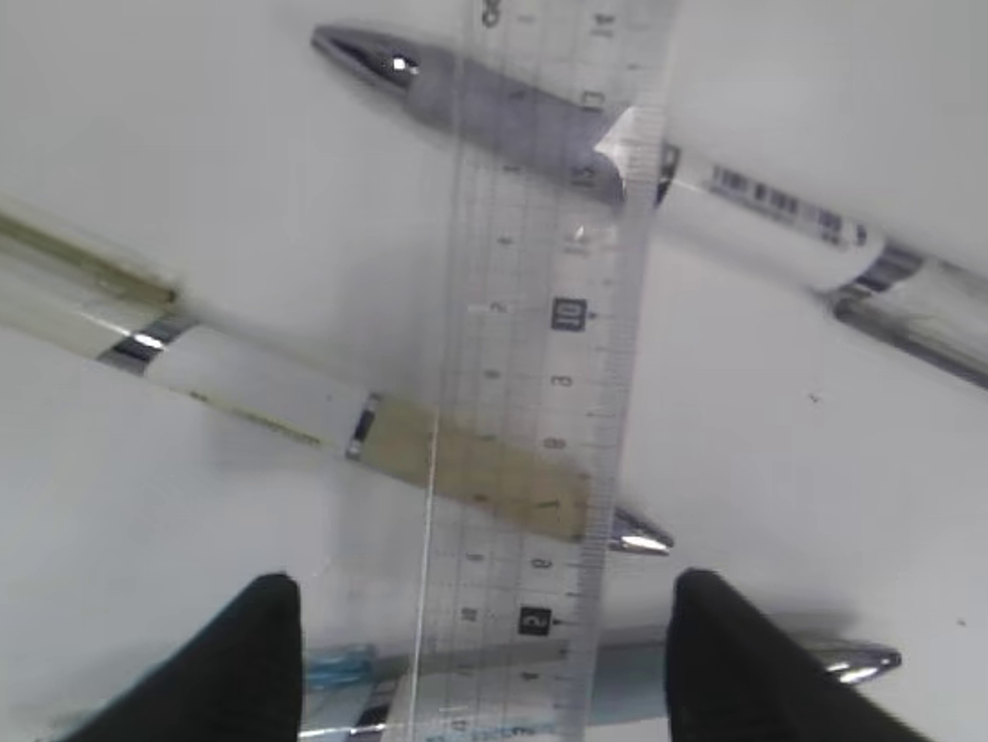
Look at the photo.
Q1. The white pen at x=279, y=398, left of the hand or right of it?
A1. Left.

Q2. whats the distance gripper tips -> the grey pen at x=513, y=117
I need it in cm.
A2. 7.2 cm.

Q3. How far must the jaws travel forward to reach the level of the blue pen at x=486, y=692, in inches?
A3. 0.7 in.

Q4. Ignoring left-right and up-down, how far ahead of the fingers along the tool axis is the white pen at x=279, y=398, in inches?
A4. 0.9 in.

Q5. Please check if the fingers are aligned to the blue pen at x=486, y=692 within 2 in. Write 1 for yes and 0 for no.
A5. 1

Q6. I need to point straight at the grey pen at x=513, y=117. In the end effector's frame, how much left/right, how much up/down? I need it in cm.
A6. Right 0.4 cm, up 6.5 cm.

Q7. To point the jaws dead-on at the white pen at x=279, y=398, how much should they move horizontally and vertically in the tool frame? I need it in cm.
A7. Left 3.1 cm, up 2.6 cm.

